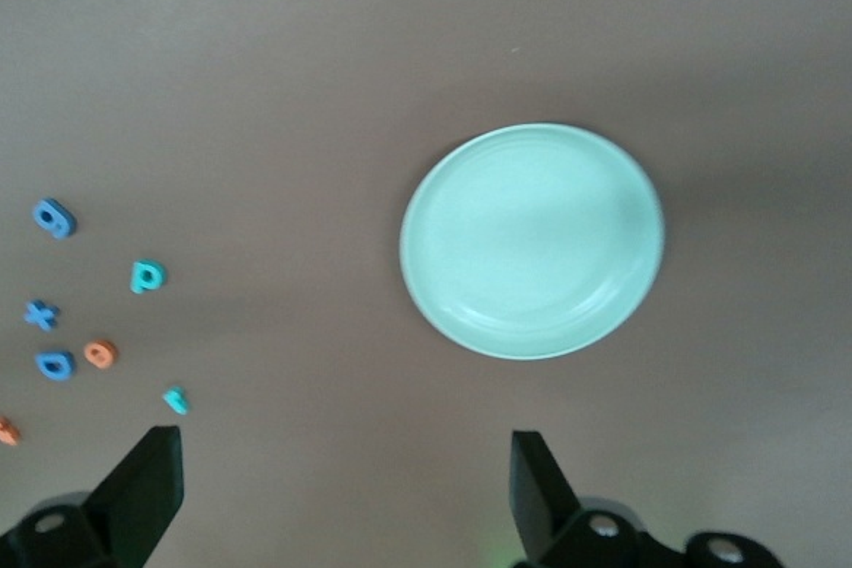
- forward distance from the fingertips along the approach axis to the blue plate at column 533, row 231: 0.294 metres
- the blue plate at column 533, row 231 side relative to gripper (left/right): Right
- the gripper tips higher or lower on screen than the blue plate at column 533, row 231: Lower
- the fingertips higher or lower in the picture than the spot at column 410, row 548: Higher
